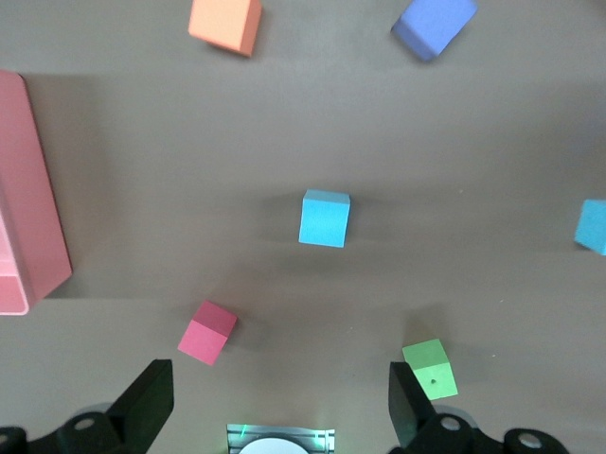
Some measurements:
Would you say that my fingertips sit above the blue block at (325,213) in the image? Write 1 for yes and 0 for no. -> 0
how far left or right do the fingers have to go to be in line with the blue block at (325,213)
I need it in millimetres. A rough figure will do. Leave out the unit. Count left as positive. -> -34
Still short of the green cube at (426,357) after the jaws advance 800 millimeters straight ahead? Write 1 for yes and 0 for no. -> 0
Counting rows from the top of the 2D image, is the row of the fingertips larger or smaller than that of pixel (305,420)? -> smaller
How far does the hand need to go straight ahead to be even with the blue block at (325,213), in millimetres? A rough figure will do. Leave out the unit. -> 299
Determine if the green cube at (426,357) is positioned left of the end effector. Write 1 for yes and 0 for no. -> 0
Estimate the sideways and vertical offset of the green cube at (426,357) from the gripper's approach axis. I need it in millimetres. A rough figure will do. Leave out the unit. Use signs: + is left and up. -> [-190, -160]
